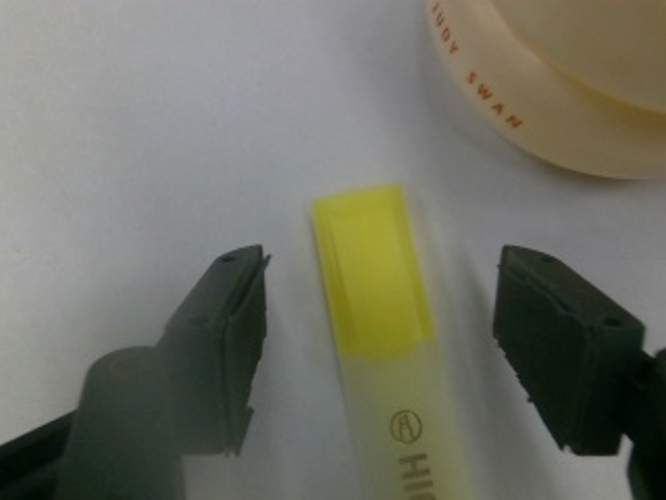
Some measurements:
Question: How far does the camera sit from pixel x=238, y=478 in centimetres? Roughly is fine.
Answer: 12 cm from the camera.

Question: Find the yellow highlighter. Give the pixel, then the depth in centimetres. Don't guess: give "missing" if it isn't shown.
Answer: x=373, y=303, 11 cm

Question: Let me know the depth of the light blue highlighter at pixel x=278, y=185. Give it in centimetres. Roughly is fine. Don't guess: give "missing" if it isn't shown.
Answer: missing

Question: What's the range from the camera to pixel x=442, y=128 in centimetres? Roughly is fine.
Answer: Roughly 13 cm.

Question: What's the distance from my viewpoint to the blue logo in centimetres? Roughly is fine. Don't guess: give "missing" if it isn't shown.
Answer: missing

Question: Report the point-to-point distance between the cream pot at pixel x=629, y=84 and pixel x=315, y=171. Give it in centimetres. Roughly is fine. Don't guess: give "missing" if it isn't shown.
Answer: Roughly 8 cm in a straight line.

